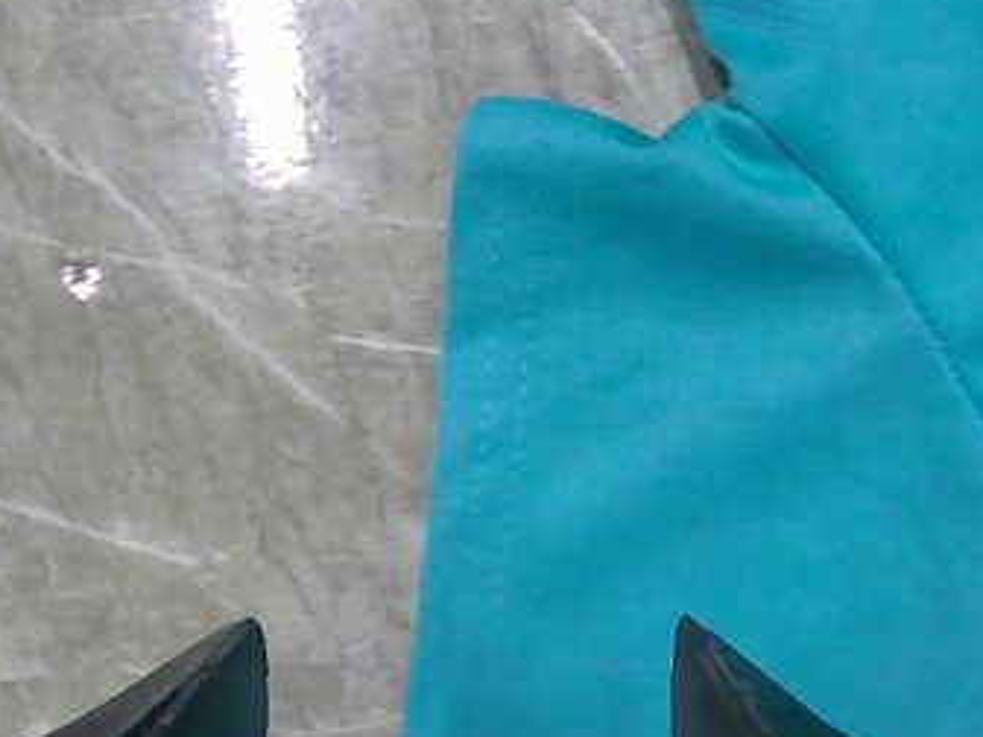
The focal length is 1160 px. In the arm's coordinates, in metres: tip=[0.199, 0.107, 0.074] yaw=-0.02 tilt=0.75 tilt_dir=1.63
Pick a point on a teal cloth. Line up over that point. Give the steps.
Teal cloth: at (969, 369)
Where the gripper would land: (505, 566)
Error right in the picture ≈ 0.081 m
Error up in the picture ≈ 0.037 m
Picture right, in the arm's axes = (cos(yaw), sin(yaw)) = (cos(-0.02), sin(-0.02)) = (1.000, -0.020)
Picture up, in the arm's axes = (-sin(yaw), cos(yaw)) = (0.020, 1.000)
Move = error right * picture right + error up * picture up = 0.081 * (1.000, -0.020) + 0.037 * (0.020, 1.000) = (0.082, 0.035) m
New position = tip + move = (0.199, 0.107) + (0.082, 0.035) = (0.281, 0.142) m
Distance to move = sqrt(0.082^2 + 0.035^2) = 0.089 m
Lined up already (within 0.02 m)? 0.089 >= 0.02, so no
